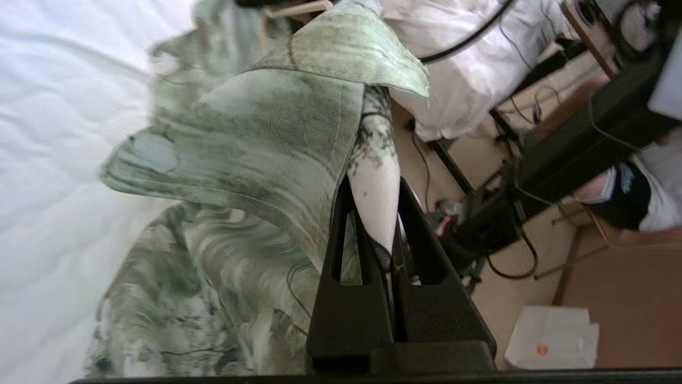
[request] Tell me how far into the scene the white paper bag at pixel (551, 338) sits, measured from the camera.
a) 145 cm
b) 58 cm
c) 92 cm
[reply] a) 145 cm
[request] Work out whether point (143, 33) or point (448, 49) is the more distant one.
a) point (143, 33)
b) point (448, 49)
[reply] b) point (448, 49)
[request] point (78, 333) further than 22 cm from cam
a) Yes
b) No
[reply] a) Yes
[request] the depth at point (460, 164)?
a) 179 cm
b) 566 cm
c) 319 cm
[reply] a) 179 cm
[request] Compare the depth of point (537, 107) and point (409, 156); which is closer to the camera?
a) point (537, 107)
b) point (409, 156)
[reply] b) point (409, 156)
